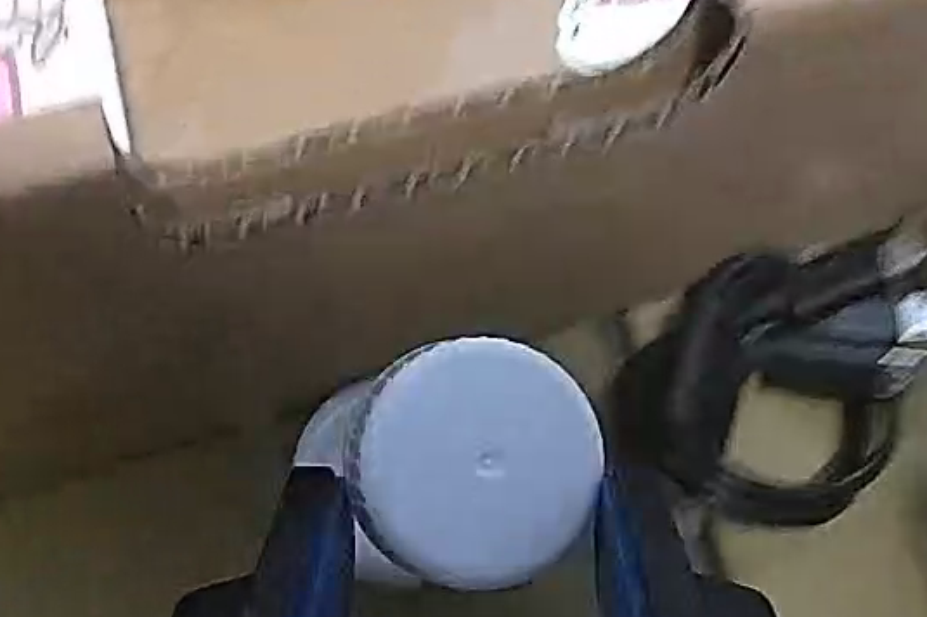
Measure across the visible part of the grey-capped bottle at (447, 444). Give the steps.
True size ≈ 2.9 cm
Edge pixels: (399, 359), (526, 584)
Apparent size = √((526 − 399)² + (584 − 359)²) = 258 px
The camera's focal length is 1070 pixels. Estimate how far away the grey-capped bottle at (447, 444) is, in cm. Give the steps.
Distance = focal length × true size ÷ apparent size = 1070 × 2.9 ÷ 258 = 12.0 cm
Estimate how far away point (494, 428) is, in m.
0.118
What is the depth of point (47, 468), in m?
0.138
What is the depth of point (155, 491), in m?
0.146
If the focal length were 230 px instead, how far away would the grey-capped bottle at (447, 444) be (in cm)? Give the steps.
Distance = focal length × true size ÷ apparent size = 230 × 2.9 ÷ 258 = 2.6 cm
